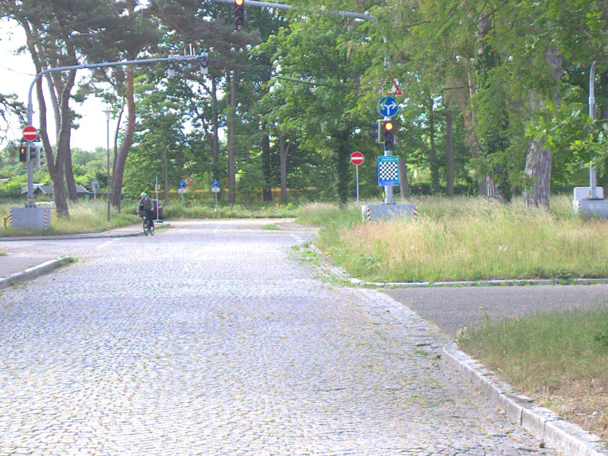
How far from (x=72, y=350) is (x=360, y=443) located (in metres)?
6.30

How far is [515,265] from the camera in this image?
26.8m

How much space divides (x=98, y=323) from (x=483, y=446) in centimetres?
904

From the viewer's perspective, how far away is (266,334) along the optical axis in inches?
670

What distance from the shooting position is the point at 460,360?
1470 cm

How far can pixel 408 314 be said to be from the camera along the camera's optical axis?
2038 cm

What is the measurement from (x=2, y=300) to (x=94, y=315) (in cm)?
392

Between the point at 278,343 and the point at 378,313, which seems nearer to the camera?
the point at 278,343

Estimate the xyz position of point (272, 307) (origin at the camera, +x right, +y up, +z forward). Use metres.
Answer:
(-0.40, -1.02, 20.44)

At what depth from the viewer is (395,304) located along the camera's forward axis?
22.1 metres

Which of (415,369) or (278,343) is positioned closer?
(415,369)

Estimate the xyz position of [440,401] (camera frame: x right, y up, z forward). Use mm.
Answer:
(1034, -1315, 12167)

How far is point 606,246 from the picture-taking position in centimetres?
2807

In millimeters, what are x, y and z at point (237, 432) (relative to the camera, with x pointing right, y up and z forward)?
(-421, -1292, 10121)

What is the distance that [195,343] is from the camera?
15.8 m

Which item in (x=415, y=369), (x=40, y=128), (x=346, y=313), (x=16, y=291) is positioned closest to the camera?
(x=415, y=369)

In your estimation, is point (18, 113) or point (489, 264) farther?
point (18, 113)

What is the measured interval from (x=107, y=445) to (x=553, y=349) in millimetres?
4535

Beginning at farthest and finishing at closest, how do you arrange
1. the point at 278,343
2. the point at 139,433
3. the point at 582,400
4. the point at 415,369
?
the point at 278,343, the point at 415,369, the point at 582,400, the point at 139,433

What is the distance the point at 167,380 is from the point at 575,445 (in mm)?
4325

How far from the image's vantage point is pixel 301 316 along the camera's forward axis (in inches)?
761

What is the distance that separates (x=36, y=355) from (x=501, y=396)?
16.1 ft

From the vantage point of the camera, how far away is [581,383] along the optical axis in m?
11.5
